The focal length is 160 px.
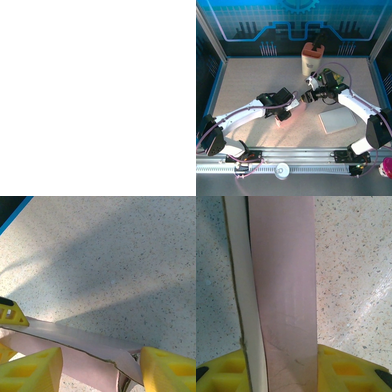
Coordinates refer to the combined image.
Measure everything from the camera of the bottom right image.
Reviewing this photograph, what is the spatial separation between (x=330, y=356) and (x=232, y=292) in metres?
0.171

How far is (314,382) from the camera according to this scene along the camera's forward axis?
0.248 ft

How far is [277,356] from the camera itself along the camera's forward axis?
7.1cm

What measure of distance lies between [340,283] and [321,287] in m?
0.024

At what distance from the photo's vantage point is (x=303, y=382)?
0.075m

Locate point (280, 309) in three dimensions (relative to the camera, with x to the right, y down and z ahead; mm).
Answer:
(-6, 6, 67)

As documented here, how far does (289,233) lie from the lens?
0.208 feet

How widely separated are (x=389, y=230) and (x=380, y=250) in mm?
25

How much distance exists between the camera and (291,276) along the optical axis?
66 millimetres

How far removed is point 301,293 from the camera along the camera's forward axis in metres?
0.068

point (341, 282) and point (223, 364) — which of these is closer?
point (223, 364)

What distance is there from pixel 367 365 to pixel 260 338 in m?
0.046

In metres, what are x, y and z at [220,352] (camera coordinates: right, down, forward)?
(-0.104, 0.082, 0.219)

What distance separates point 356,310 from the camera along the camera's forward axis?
7.93 inches

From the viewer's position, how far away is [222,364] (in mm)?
66

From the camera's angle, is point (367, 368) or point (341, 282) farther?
point (341, 282)
